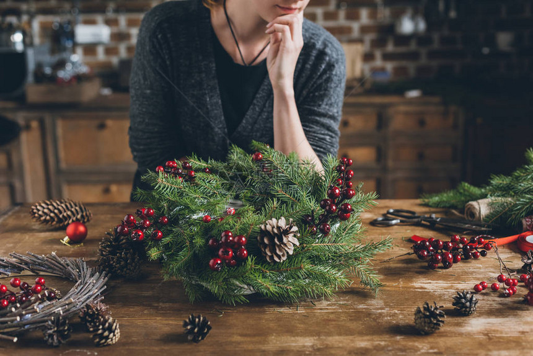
In the depth comparison of the black top at [236, 84] and the christmas wreath at [251, 226], the closer one is the christmas wreath.
Physically, the pine cone at [59, 212] is about 100 mm in length.
Edge to edge, the pine cone at [59, 212] spans 45 mm.
The estimated length of the scissors at [429, 221] is 199 mm.
The straight-line distance between the christmas wreath at [251, 226] and the pine cone at [59, 212] is 392 mm.
